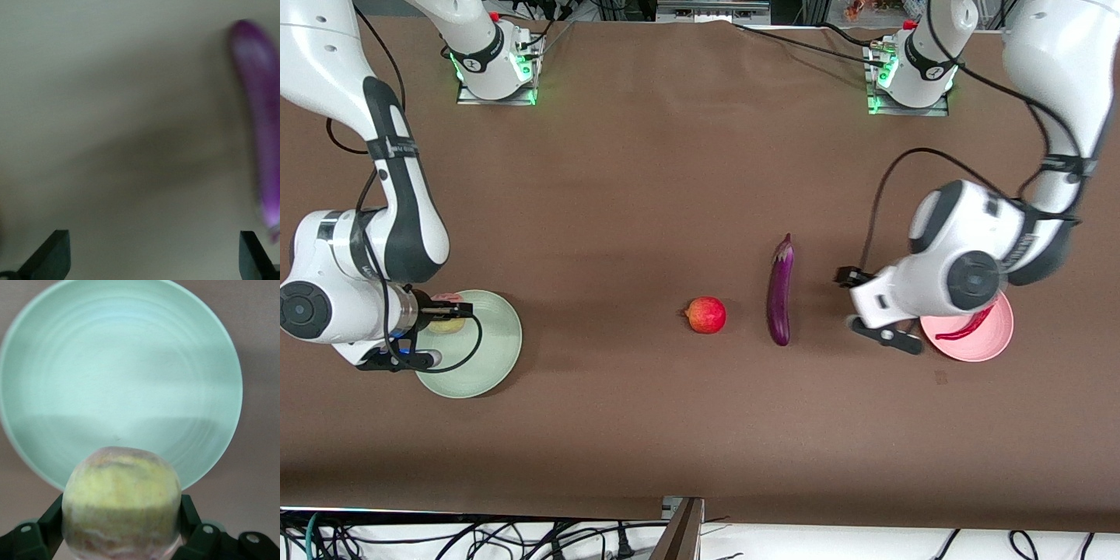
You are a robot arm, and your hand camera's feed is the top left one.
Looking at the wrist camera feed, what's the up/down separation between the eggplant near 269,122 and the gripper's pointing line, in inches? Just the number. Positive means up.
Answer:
+2.3
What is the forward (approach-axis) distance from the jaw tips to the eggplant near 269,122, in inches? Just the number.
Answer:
4.2
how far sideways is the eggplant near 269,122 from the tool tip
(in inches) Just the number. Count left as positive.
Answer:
-3.9
